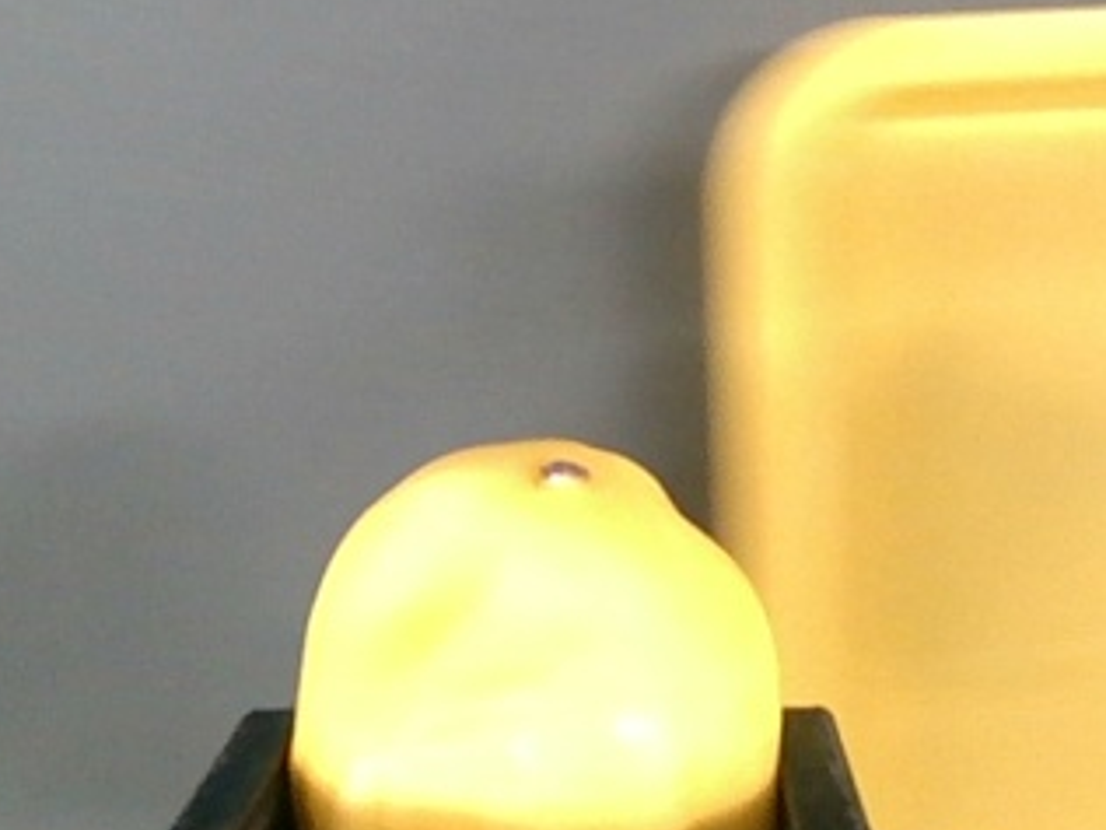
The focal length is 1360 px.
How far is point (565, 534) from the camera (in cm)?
14.0
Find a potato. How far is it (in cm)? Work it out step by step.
Position in the image: (533, 786)
Edge pixels: (296, 803), (776, 790)
Size in pixels = √((776 - 296)² + (803 - 790)²) = 480 px
Actual size ≈ 5.0 cm
Depth = focal length × actual size / size in pixels = 1360 × 5.0 / 480 = 14.2 cm
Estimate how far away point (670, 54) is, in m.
0.304
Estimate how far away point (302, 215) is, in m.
0.303
